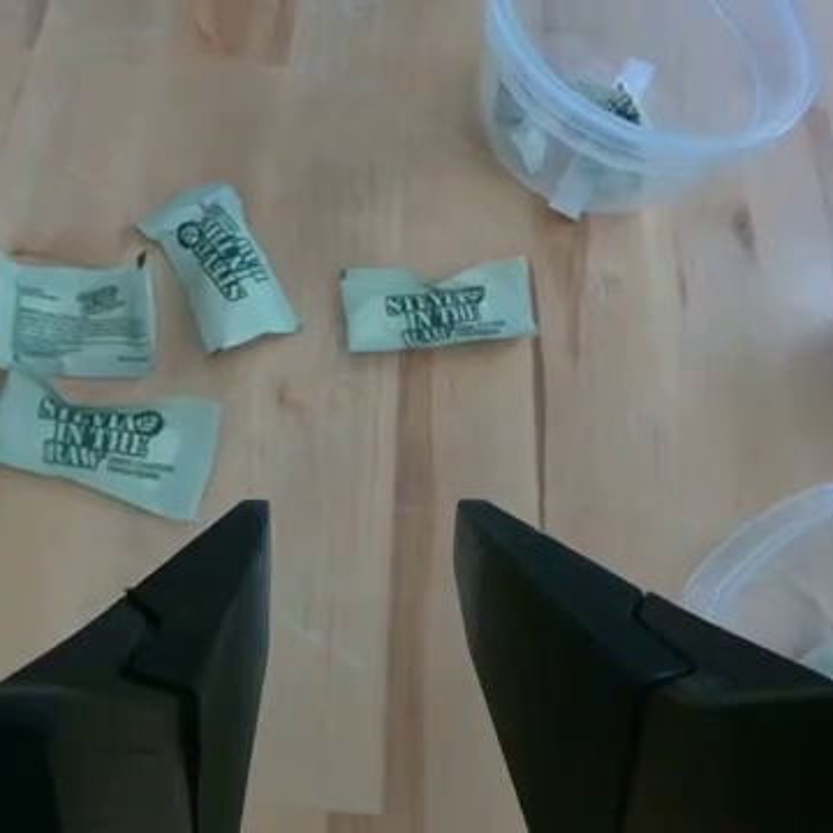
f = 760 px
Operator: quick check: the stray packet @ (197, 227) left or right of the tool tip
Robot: left
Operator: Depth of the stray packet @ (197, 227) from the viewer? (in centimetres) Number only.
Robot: 23.0
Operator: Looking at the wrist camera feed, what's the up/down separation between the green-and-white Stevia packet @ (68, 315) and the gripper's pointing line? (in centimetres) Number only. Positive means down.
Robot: -0.6
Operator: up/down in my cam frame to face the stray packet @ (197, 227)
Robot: up
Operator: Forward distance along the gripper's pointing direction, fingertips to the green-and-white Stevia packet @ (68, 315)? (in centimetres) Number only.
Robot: 11.7
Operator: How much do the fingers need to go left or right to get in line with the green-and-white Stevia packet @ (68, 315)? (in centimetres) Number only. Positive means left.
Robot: 8.0
